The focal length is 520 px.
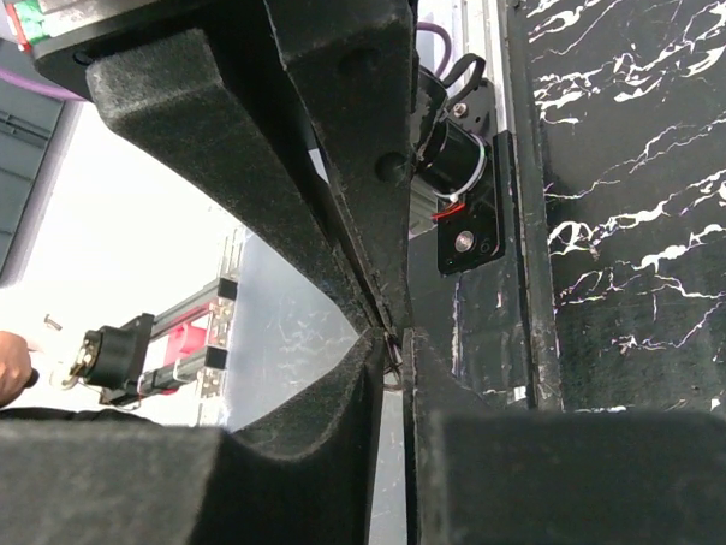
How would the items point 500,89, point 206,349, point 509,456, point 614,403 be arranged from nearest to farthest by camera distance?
point 509,456, point 614,403, point 500,89, point 206,349

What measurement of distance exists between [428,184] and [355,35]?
0.397 metres

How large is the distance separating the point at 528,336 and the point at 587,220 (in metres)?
0.098

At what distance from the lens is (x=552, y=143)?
42.4 cm

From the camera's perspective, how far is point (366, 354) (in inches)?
4.67

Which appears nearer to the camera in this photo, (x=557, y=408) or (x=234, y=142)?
(x=234, y=142)

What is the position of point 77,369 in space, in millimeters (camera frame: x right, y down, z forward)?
(-501, 173, 975)

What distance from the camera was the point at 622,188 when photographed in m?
0.360

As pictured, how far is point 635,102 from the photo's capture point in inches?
14.69

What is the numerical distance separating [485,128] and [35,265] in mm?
2057

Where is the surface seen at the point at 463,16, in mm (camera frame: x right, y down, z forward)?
(115, -291, 583)

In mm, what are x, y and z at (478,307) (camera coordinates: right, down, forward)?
(99, 30, 435)

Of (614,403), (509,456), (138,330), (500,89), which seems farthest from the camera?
(138,330)

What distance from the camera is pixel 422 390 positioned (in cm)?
9.3

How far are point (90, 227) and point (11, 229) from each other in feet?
1.780

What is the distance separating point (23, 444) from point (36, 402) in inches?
48.89

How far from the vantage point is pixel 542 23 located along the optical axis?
47.8 centimetres

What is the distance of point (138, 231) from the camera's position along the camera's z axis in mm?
1410

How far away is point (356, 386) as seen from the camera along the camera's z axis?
97 millimetres

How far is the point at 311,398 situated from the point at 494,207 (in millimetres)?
389

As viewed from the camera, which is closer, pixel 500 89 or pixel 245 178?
pixel 245 178

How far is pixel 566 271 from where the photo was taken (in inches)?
14.77

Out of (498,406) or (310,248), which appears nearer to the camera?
(310,248)
